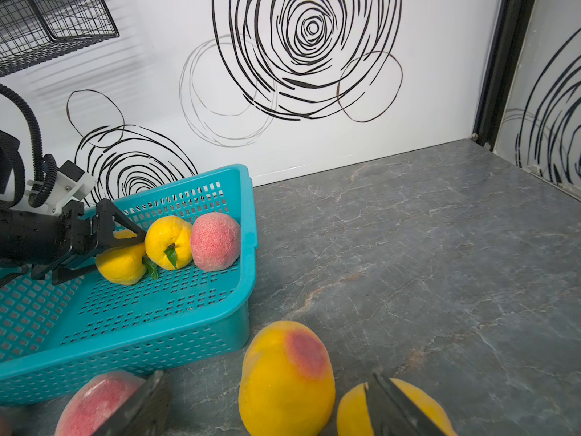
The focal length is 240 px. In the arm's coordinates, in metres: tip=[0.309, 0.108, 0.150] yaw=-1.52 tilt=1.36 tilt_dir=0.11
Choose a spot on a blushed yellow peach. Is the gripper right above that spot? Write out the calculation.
Blushed yellow peach: pixel (285, 377)
Where the gripper would land: (318, 428)
Offset right in the image ≈ -0.015 m
Offset up in the image ≈ 0.022 m
Image right, in the arm's axes = (cos(yaw), sin(yaw)) = (cos(-1.52), sin(-1.52)) = (0.051, -0.999)
Image up, in the arm's axes = (-sin(yaw), cos(yaw)) = (0.999, 0.051)
Move = offset right × image right + offset up × image up = -0.015 × (0.051, -0.999) + 0.022 × (0.999, 0.051) = (0.021, 0.016) m
Goal = tip + move = (0.309, 0.108) + (0.021, 0.016) = (0.330, 0.124) m
Distance to move = √(0.021² + 0.016²) = 0.026 m
Lined up (within 0.02 m)? 0.026 ≥ 0.02, so no
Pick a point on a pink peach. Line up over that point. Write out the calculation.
Pink peach: pixel (214, 242)
Where the gripper would land: (318, 428)
Offset right in the image ≈ -0.109 m
Offset up in the image ≈ 0.189 m
Image right, in the arm's axes = (cos(yaw), sin(yaw)) = (cos(-1.52), sin(-1.52)) = (0.051, -0.999)
Image up, in the arm's axes = (-sin(yaw), cos(yaw)) = (0.999, 0.051)
Move = offset right × image right + offset up × image up = -0.109 × (0.051, -0.999) + 0.189 × (0.999, 0.051) = (0.183, 0.119) m
Goal = tip + move = (0.309, 0.108) + (0.183, 0.119) = (0.492, 0.227) m
Distance to move = √(0.183² + 0.119²) = 0.218 m
Lined up before moving (within 0.02 m)? 0.218 ≥ 0.02, so no
